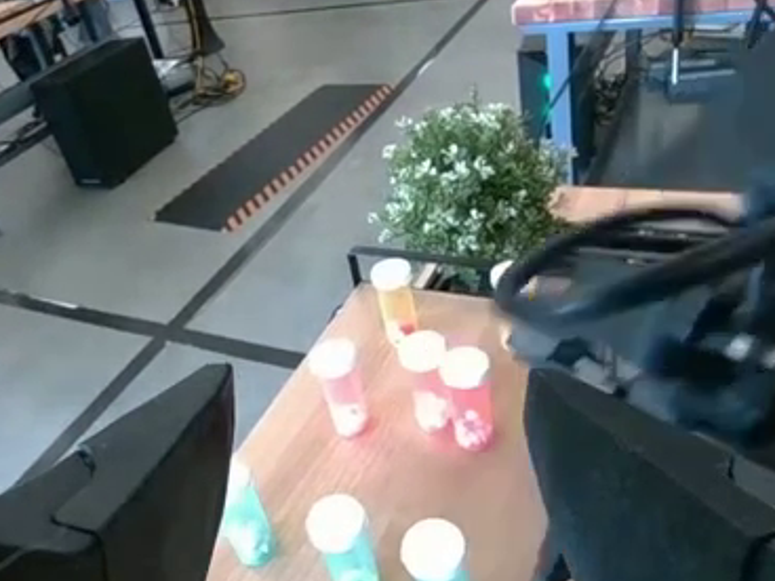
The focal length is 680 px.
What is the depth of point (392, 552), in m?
0.36
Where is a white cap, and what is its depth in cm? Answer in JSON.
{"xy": [432, 542], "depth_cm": 29.3}
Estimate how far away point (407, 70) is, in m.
3.75
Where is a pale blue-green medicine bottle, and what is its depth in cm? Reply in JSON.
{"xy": [338, 521], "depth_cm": 31.4}
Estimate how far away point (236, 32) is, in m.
5.12
